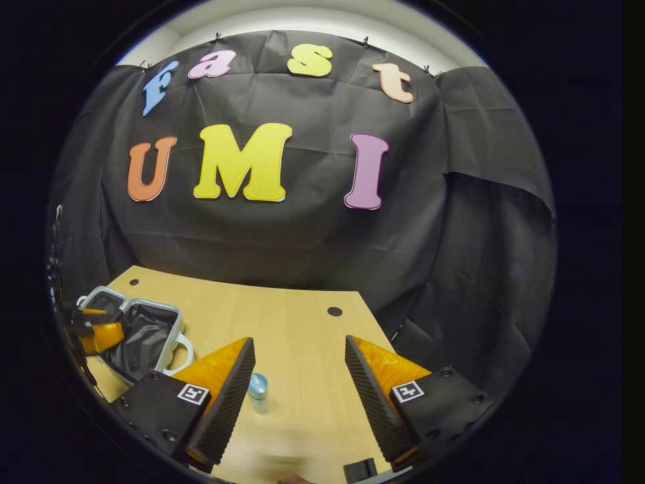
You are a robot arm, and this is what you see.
Q: Guess how far the bottle located at column 257, row 390 is from the lens. Round it. Use a full sentence.
A: The camera depth at the bottle located at column 257, row 390 is 22 cm.
Q: The spot at pixel column 392, row 204 or the spot at pixel column 351, row 150: which one is farther away from the camera? Use a full sentence.
A: From the camera's viewpoint, the farther of the spot at pixel column 392, row 204 and the spot at pixel column 351, row 150 is the spot at pixel column 392, row 204.
Q: What's the distance between the bottle located at column 257, row 390 and the spot at pixel column 282, row 170? Round it. Use a full sentence.
A: The direct distance between the bottle located at column 257, row 390 and the spot at pixel column 282, row 170 works out to 68 cm.
Q: How far back from the lens is the spot at pixel column 282, row 170? Round it. Use a full sentence.
A: Seen from the camera, the spot at pixel column 282, row 170 lies at a depth of 65 cm.
Q: Could you estimate how far the spot at pixel column 201, row 349 is from the camera? Round it. Use a full sentence.
A: Looking through the camera, the spot at pixel column 201, row 349 is about 40 cm away.
Q: Depth to the spot at pixel column 445, row 173, please. Round it. Use a full sentence.
A: In this image, the depth of the spot at pixel column 445, row 173 is roughly 79 cm.
Q: How much distance separates the camera from the spot at pixel column 201, row 147? Round it. Use a full sentence.
A: The camera depth at the spot at pixel column 201, row 147 is 60 cm.
